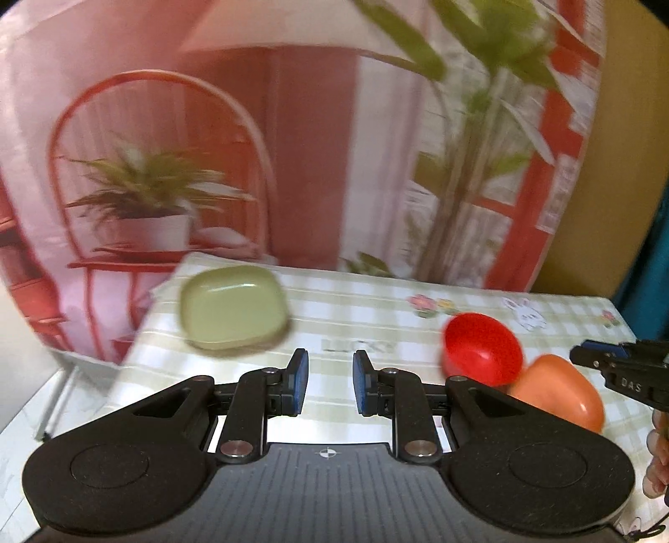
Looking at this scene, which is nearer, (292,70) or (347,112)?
(292,70)

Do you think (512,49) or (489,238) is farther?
(489,238)

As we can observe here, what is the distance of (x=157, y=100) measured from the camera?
0.30 metres

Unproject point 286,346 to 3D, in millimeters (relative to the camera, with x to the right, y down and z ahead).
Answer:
(-52, 84, 397)

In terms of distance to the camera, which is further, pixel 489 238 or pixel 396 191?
pixel 489 238

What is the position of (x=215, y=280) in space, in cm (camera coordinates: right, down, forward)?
(-16.6, -0.1, 44.4)

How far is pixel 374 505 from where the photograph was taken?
0.143 ft

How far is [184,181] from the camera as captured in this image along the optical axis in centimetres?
40.5

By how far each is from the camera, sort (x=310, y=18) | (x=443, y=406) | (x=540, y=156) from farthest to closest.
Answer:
(x=540, y=156), (x=310, y=18), (x=443, y=406)

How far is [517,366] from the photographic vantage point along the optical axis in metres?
0.33

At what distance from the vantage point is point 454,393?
0.08 metres

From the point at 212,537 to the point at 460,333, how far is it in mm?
413

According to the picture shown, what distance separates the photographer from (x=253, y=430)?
6.6 centimetres

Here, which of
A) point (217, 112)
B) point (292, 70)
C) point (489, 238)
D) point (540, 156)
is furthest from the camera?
point (489, 238)

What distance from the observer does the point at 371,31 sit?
0.26 metres

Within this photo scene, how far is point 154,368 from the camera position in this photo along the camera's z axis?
0.34 m

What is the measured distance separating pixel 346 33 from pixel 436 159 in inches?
8.33

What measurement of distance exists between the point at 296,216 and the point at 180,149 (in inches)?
8.08

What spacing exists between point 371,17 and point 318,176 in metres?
0.23

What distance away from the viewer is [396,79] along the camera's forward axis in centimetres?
30.8

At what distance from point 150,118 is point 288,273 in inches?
12.60

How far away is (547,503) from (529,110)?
1.541 ft

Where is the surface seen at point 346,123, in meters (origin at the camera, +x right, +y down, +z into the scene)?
(0.025, -0.198, 0.355)
